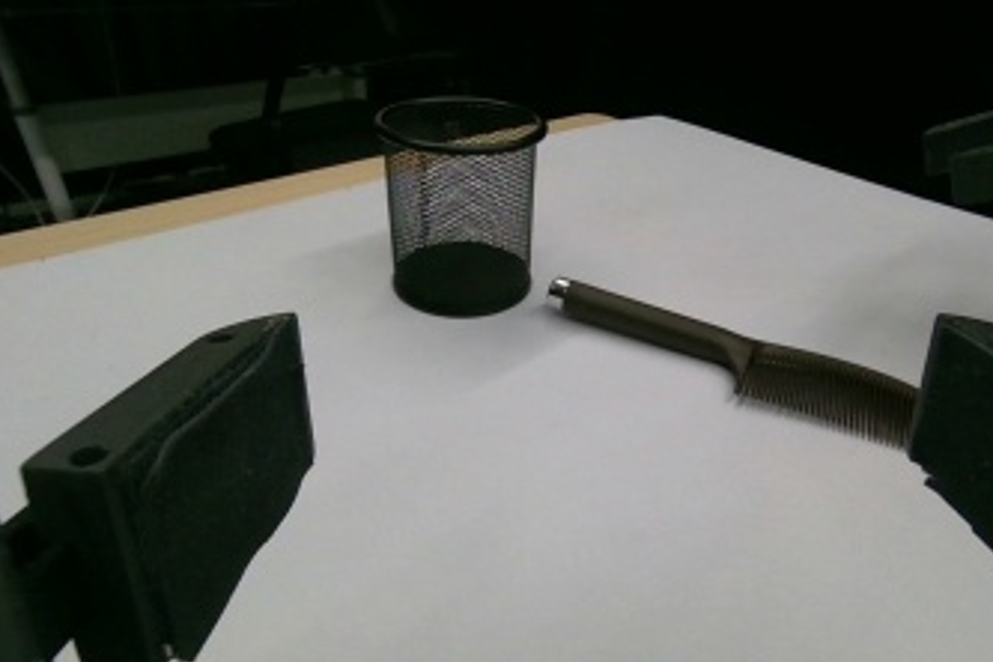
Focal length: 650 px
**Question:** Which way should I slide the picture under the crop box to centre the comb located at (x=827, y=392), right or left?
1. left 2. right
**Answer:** 1

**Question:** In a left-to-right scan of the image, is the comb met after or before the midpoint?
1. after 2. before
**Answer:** 1

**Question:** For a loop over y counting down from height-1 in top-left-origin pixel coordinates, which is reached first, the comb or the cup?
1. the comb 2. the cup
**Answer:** 1

